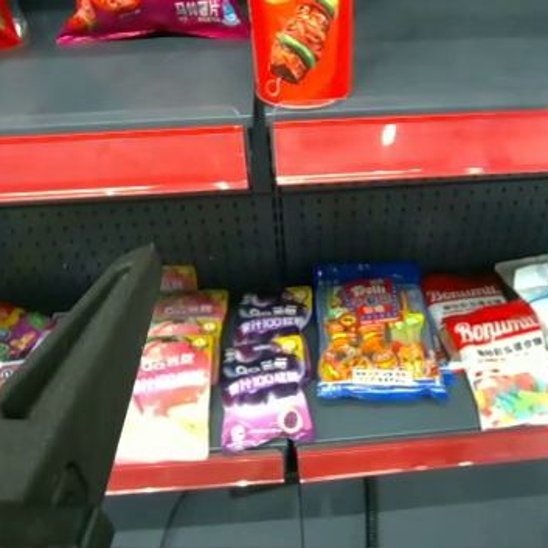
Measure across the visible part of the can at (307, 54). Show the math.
Actual span ≈ 6.2 cm
Opposite edges: (253, 54), (351, 54)
Span in the image = 351 − 253 = 98 px
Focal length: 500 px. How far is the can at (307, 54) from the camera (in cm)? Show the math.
Distance = focal length × actual span / span in the image = 500 × 6.2 / 98 = 31.6 cm
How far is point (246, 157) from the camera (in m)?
0.314
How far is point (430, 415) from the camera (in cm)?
61.6
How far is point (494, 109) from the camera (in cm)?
31.4
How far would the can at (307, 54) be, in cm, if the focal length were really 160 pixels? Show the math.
Distance = focal length × actual span / span in the image = 160 × 6.2 / 98 = 10.1 cm
